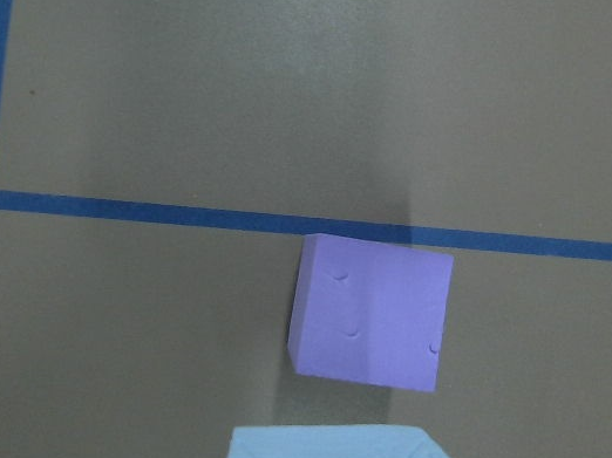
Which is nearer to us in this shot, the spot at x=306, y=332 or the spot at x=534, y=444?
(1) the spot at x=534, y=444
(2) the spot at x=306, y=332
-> (2)
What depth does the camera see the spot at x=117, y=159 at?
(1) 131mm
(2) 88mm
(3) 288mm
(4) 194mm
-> (3)
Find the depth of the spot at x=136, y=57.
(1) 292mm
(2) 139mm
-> (1)
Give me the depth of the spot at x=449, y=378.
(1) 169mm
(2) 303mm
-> (2)
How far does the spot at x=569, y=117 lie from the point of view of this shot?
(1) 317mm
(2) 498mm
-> (1)
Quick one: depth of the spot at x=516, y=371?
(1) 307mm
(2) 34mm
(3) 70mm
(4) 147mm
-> (1)
